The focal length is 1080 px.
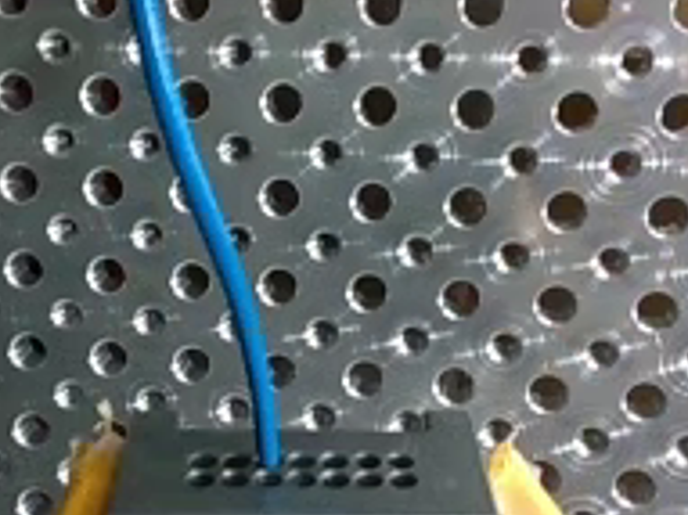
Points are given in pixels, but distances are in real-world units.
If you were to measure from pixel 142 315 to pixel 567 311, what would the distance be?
0.311ft

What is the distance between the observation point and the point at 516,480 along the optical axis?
0.13 metres

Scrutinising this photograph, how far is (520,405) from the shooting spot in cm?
23.8

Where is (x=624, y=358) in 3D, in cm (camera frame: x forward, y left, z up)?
(23.3, -5.9, -2.2)

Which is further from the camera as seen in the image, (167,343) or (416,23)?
(167,343)

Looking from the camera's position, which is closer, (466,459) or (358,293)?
(466,459)

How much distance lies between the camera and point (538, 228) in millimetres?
229

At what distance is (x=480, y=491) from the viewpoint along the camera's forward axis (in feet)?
0.38

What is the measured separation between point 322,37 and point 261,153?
1.07 inches

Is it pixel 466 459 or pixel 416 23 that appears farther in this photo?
pixel 416 23

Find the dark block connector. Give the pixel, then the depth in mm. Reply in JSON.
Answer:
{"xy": [300, 513], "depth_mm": 112}

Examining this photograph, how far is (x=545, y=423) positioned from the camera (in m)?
0.24

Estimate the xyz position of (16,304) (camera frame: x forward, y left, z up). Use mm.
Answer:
(249, 76, -11)

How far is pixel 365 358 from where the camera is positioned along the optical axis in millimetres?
240

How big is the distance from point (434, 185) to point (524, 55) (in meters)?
0.03

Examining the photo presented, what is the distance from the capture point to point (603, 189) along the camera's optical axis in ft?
0.74

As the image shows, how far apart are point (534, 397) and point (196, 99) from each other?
9.9 cm

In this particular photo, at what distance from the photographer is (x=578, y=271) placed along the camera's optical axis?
0.23 meters
